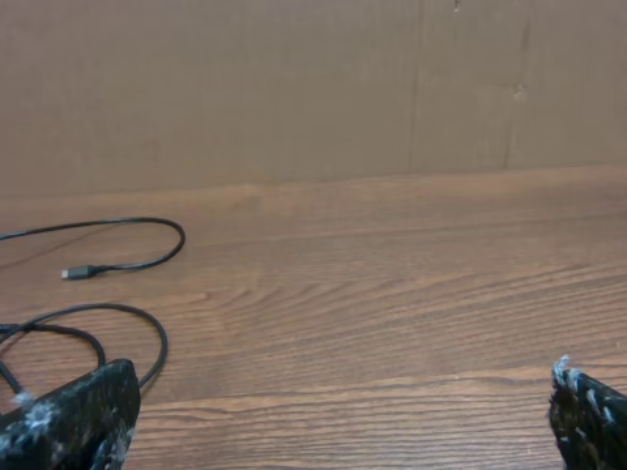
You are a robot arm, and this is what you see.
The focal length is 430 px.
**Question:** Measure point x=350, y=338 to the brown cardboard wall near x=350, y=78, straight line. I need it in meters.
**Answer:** Somewhere around 0.357 m.

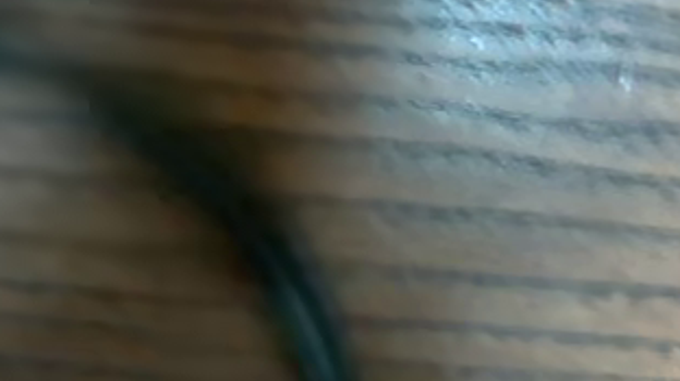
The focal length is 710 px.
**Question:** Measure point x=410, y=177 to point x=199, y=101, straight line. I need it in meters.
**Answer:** Somewhere around 0.026 m.

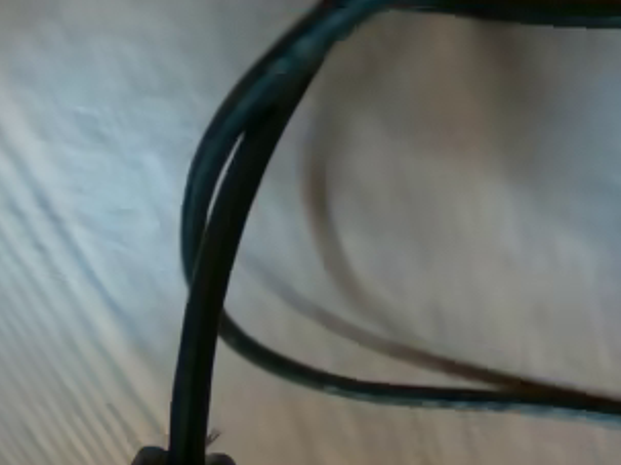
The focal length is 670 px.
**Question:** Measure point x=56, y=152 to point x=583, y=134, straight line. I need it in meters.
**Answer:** Somewhere around 0.110 m.

